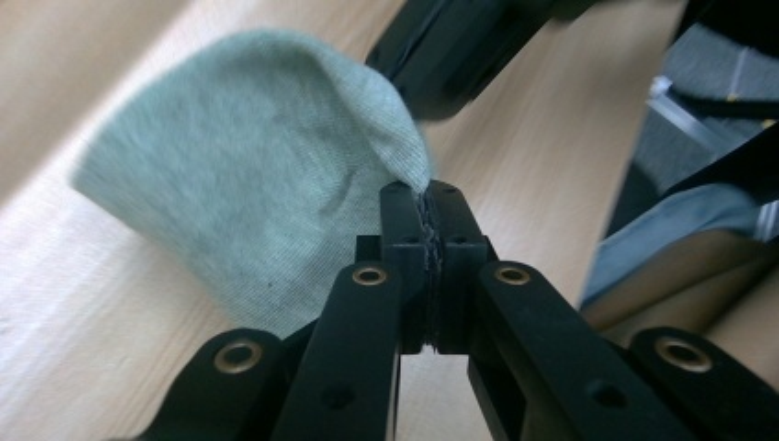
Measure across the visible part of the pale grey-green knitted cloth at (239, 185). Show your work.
Real span ≈ 6.0 cm
Edge pixels: (180, 256), (348, 58)
Span in the image = √((348 − 180)² + (256 − 58)²) = 260 px
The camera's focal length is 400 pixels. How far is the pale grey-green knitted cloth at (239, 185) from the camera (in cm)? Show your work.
Depth = focal length × real span / span in the image = 400 × 6.0 / 260 = 9.2 cm
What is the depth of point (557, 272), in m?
0.149
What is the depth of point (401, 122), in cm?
8.7
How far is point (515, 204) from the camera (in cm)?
15.0
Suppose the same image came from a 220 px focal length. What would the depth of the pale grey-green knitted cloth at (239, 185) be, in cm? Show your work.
Depth = focal length × real span / span in the image = 220 × 6.0 / 260 = 5.1 cm
